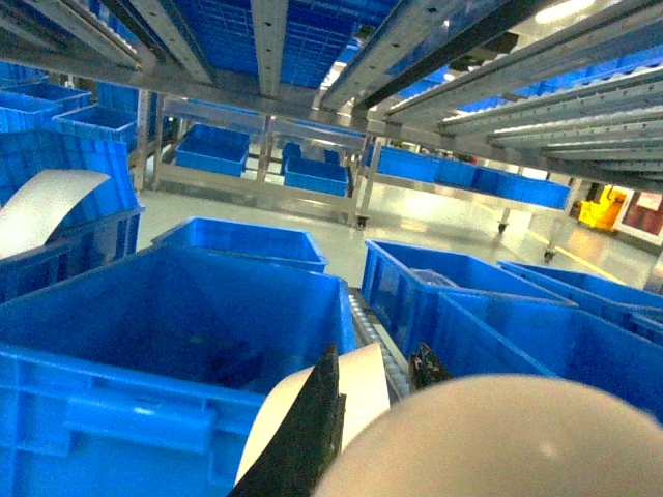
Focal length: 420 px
Question: is point [390, 39] further away than 300 mm from cam
(Y/N)
Answer: Y

Question: Which is nearer to us in this shot, point [463, 87] or point [379, 64]?
Answer: point [379, 64]

Question: Give the depth of point [392, 483] relative to the camera.
Answer: about 62 mm

Question: I'm trying to tell which is farther from the camera, point [565, 442] or point [422, 128].
Answer: point [422, 128]

Question: What's the camera's distance to point [67, 361]?
Answer: about 285 mm

